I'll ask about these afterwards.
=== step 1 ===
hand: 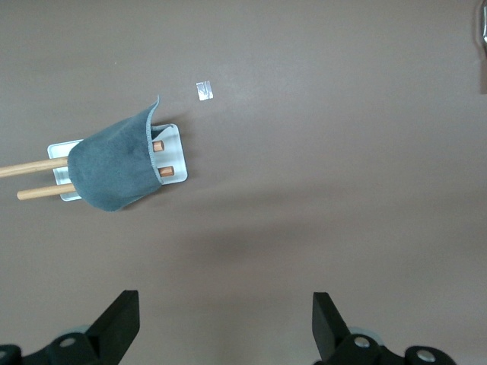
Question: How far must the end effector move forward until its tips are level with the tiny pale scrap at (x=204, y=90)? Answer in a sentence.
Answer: In the gripper's forward direction, the gap from the tips to the tiny pale scrap at (x=204, y=90) measures 37.9 cm.

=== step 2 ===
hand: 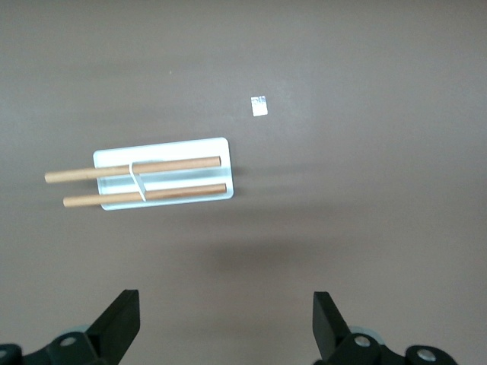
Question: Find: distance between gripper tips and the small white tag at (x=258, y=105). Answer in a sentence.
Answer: The gap between the jaw tips and the small white tag at (x=258, y=105) is about 39.5 cm.

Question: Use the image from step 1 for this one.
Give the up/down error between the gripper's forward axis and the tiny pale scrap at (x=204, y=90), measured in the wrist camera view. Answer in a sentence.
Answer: In gripper coordinates, the vertical delta from the gripper's pointing axis to the tiny pale scrap at (x=204, y=90) is 20.0 cm up.

